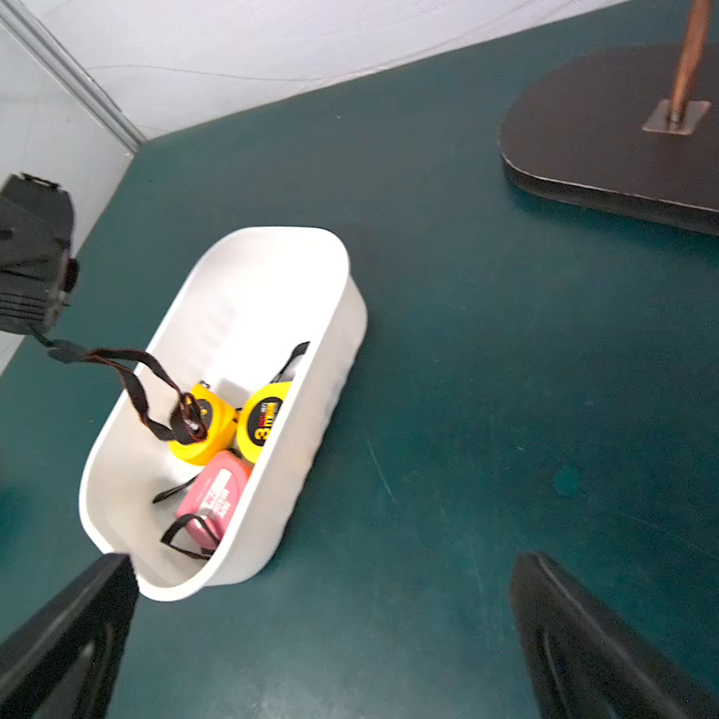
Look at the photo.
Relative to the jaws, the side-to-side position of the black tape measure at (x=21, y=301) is 12.5 cm left.
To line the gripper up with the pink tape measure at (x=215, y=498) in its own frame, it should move 7.2 cm left and 13.0 cm down.
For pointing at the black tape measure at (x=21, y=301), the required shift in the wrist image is up.
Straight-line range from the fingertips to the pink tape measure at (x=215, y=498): 21.3 cm.
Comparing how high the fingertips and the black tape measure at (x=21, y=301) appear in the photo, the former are lower.
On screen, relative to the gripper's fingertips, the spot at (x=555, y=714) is lower.
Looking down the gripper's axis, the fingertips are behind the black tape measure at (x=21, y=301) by 9.8 cm.
